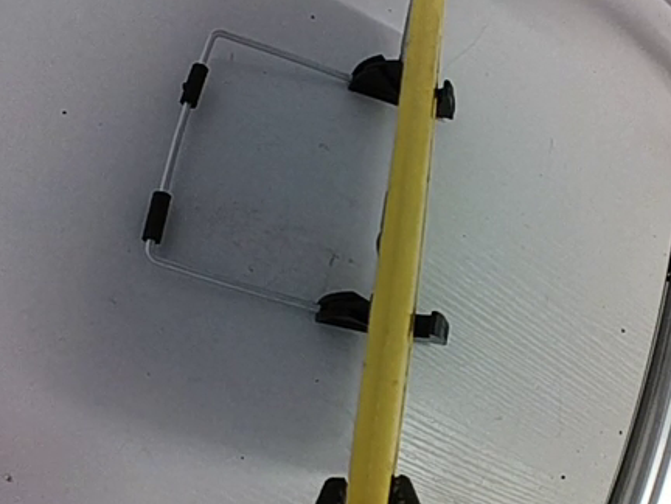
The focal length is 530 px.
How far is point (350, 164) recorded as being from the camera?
0.33m

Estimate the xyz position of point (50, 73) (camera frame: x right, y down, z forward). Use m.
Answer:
(-0.180, -0.108, 0.286)

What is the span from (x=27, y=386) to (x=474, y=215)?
0.947ft

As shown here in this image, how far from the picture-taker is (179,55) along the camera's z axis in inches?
12.40

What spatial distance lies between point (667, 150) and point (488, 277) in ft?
0.89

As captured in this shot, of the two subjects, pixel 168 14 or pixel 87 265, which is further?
pixel 168 14

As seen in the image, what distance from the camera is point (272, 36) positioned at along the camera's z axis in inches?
13.35

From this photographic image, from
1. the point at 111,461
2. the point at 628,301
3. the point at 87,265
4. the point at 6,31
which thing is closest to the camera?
the point at 111,461

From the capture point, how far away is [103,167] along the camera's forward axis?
28.0 centimetres

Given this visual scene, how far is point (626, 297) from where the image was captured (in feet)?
1.19

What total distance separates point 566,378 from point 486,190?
0.14 meters

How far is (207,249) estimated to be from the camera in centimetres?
28.5

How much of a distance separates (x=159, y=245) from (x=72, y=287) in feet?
0.17

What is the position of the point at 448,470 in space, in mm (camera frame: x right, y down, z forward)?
(64, 127, 285)

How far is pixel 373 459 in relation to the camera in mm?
70

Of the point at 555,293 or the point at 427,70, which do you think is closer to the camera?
the point at 427,70

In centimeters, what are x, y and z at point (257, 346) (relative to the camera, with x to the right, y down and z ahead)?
(-4.2, 5.0, 27.7)

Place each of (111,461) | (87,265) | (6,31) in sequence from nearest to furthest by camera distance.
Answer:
1. (111,461)
2. (87,265)
3. (6,31)

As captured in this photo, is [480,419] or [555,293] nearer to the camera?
[480,419]

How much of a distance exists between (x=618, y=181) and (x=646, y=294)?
3.91 inches

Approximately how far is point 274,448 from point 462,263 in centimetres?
16.1

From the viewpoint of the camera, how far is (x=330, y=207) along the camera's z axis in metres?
0.31

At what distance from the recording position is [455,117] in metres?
0.36
